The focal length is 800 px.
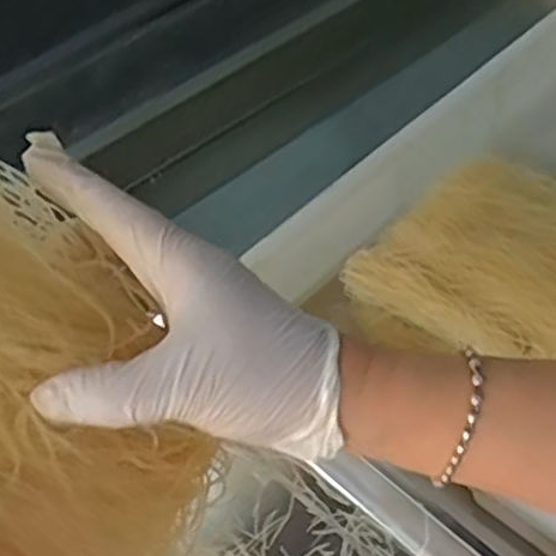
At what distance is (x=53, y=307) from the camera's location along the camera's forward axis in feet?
1.02

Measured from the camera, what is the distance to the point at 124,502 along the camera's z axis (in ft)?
0.99

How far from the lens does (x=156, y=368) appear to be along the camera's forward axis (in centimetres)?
28.4

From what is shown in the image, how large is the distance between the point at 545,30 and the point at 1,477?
924 mm

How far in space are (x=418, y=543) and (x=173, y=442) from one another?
0.35 m

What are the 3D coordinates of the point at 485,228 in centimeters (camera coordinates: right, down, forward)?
(18.1, -4.2, 68.9)

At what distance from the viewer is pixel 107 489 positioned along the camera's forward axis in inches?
11.76

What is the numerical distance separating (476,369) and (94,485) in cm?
14.9

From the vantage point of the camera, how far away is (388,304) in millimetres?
688

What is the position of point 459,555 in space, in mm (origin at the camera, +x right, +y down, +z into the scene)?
(137, 210, 572)

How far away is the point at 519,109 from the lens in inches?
42.71

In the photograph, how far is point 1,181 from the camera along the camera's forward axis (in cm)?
32.9

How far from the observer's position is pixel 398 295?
684mm

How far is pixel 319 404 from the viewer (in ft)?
0.95

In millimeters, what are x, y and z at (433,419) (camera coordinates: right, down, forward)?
(59, 54, 297)
